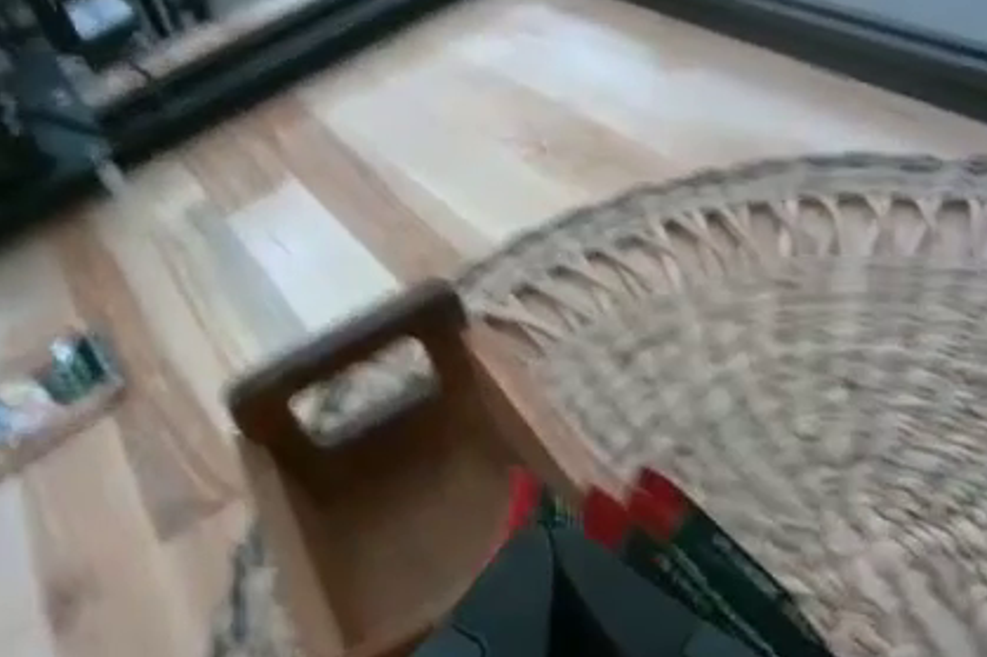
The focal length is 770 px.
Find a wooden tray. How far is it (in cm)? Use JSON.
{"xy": [380, 498], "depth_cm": 23.7}
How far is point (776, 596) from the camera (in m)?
0.13
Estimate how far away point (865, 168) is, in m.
0.30
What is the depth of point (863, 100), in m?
0.33
